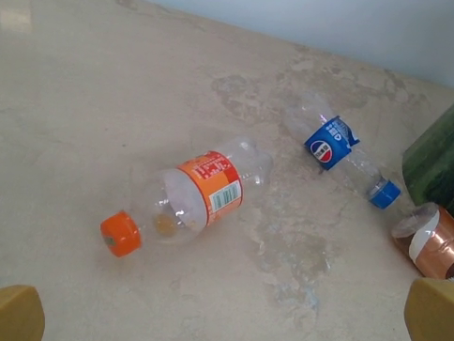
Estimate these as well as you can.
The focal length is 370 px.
### How close are the fingertips to the brown bottle at 445,254, distance-wise, in cm? Just the number.
33.3

### Along the gripper's pointing direction, how far is the fingertip plane from the blue-labelled bottle at 311,122, in cm? Just the number.
32.8

### Give the lateral move that would center the gripper on the blue-labelled bottle at 311,122. Report lengths in cm. Just the number. Count right as positive.
10.4

